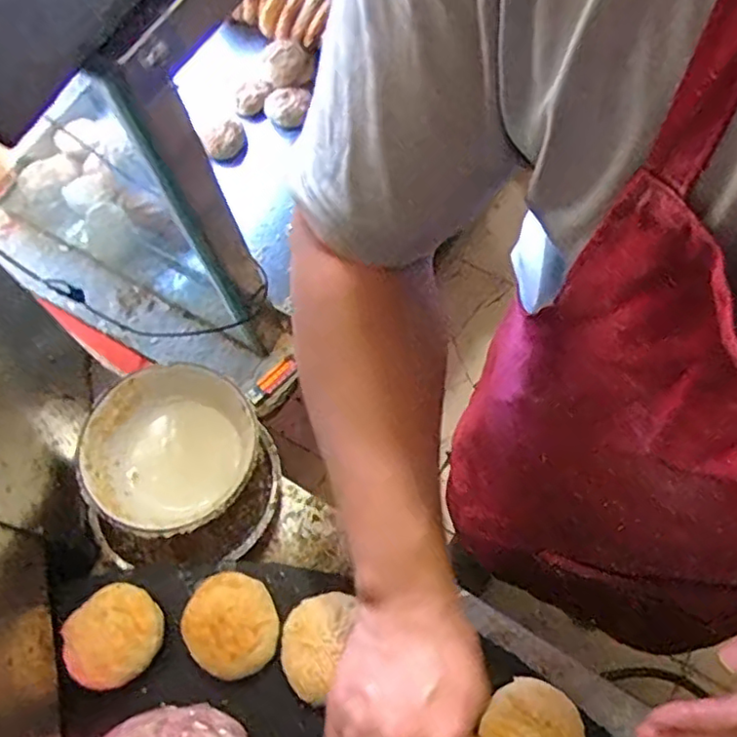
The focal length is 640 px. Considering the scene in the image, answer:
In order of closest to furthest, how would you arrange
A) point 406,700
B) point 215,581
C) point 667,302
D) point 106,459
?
1. point 667,302
2. point 406,700
3. point 215,581
4. point 106,459

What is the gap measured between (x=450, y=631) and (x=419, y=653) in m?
0.022

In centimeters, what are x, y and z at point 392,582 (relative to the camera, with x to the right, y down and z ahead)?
(1.4, 12.7, 36.6)

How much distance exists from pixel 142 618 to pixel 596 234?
0.429 metres

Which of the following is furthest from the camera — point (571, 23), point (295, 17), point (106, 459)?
point (295, 17)

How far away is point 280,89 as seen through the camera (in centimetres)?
104.5

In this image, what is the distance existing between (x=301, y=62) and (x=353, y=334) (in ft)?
2.858

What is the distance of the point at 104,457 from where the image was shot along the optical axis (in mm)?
550

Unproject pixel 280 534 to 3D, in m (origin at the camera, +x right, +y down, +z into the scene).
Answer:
(-0.081, 0.153, 0.569)

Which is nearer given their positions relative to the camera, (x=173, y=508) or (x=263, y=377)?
(x=173, y=508)

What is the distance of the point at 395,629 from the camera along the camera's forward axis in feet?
1.170

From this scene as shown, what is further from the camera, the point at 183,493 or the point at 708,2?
the point at 183,493

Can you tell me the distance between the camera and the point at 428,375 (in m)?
0.391

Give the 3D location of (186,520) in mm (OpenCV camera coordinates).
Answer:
(-149, 126, 515)

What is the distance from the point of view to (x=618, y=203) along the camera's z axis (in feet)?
0.774

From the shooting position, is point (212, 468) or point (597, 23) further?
point (212, 468)

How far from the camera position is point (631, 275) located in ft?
0.831

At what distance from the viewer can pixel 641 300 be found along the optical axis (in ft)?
0.847

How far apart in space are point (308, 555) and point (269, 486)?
74 mm

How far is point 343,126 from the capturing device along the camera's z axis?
1.033 feet

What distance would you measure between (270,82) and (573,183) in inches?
34.63

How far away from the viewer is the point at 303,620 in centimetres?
48.3

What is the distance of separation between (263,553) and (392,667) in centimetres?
23.7
